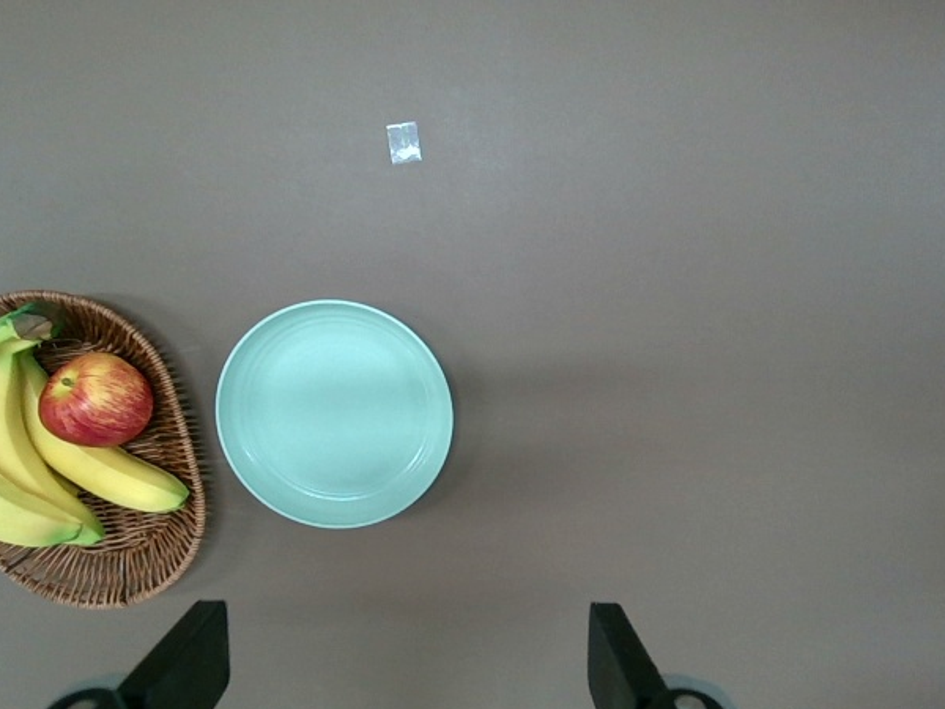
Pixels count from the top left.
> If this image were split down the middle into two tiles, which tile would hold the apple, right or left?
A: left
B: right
A: left
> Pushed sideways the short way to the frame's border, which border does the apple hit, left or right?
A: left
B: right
A: left
